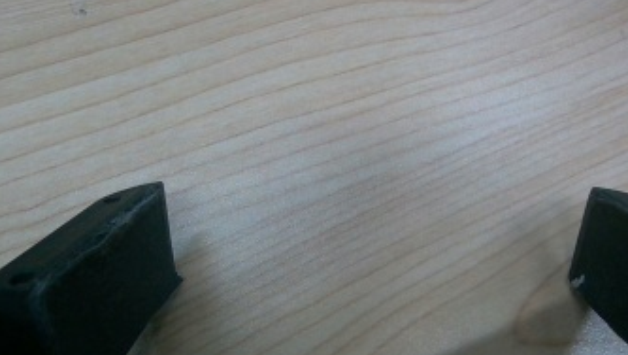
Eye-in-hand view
Between the point at 470,0 and the point at 429,225, which is nearer the lens? Answer in a sentence. Comparing the point at 429,225 and the point at 470,0, the smaller distance from the camera belongs to the point at 429,225.
Between the point at 225,216 and the point at 429,225, what's the distance, in cm? Answer in a sentence. From the point at 225,216 to the point at 429,225 it is 5.0 cm.
How far apart are the point at 21,74 and the point at 304,91 in real space, point to point, in cm? Answer in a sentence. The point at 21,74 and the point at 304,91 are 8.3 cm apart.
